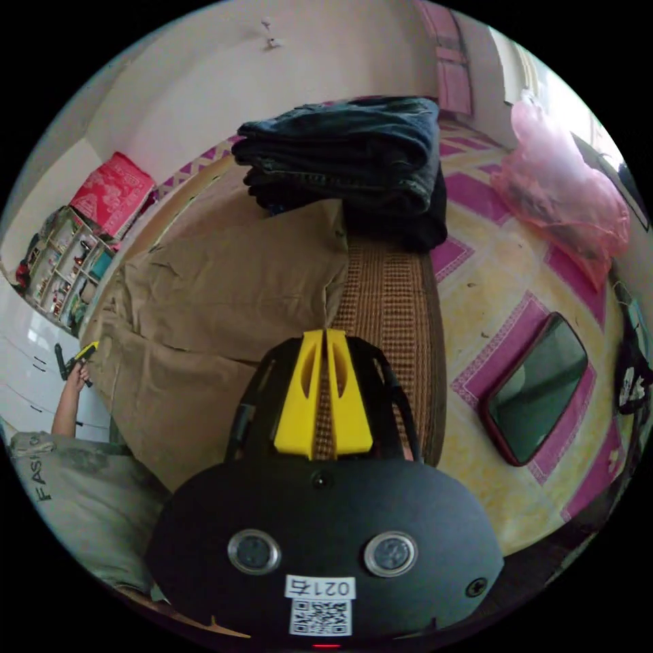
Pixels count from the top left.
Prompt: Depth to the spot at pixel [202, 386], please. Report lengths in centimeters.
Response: 27.9 centimeters.

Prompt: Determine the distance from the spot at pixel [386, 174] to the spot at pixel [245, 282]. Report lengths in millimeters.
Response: 299 millimeters.

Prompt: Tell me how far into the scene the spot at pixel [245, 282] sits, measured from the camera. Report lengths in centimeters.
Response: 33.4 centimeters.

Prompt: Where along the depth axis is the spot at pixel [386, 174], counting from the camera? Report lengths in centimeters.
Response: 21.8 centimeters.

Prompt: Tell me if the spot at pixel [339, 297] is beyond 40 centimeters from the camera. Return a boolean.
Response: False

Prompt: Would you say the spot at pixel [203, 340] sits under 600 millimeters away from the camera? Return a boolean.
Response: True

